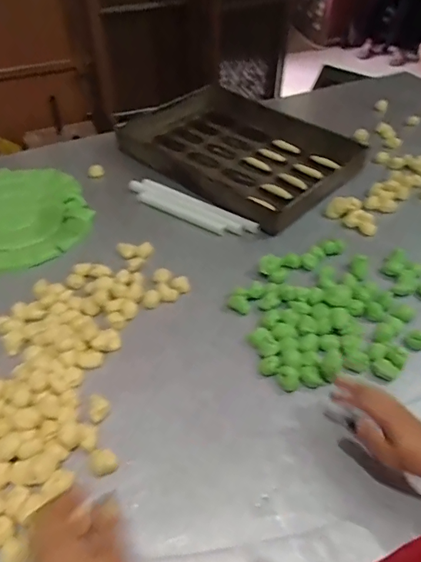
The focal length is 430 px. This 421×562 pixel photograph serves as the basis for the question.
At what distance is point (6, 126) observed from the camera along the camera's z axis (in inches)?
85.06

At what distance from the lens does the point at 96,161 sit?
1021 millimetres

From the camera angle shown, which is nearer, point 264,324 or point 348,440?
point 348,440

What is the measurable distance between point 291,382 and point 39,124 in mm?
2040

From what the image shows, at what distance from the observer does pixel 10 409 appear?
56.7 centimetres

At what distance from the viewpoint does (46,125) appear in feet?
6.99

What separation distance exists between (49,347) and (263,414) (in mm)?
329

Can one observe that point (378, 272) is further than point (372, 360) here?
Yes

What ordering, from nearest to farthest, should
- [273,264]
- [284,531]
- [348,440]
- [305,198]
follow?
[284,531]
[348,440]
[273,264]
[305,198]

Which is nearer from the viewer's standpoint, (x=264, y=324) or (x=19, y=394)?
(x=19, y=394)

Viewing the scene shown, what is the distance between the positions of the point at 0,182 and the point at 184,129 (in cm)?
49.6

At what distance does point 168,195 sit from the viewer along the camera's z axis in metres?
0.91

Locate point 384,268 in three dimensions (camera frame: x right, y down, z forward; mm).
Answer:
(319, -23, 783)

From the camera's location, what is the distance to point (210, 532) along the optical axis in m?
0.48

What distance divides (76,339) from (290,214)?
47.1 cm

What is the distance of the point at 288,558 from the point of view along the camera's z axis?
1.510ft

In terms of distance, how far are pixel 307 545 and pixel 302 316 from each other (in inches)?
12.31

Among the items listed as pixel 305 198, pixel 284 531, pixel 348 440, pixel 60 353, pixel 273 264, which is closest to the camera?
pixel 284 531

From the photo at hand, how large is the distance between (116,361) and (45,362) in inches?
3.97

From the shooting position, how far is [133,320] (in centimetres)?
69.4

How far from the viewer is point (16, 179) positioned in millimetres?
990

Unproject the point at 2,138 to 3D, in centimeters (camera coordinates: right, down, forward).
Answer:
(-108.3, -73.8, 221.8)

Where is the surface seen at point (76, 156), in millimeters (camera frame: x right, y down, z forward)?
(-321, -296, 1020)
